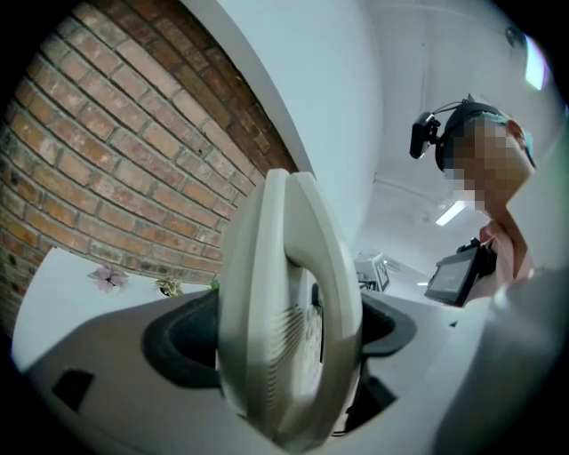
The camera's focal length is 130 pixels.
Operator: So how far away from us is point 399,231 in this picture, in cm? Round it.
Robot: The depth is 250 centimetres.
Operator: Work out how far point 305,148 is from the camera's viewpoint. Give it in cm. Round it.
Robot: Depth: 44 centimetres.
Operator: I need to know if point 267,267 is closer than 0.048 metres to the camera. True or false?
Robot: False
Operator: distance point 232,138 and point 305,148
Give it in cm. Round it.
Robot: Roughly 25 centimetres.
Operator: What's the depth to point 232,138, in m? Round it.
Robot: 0.37 metres from the camera.
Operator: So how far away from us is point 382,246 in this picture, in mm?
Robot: It's about 2925 millimetres away.
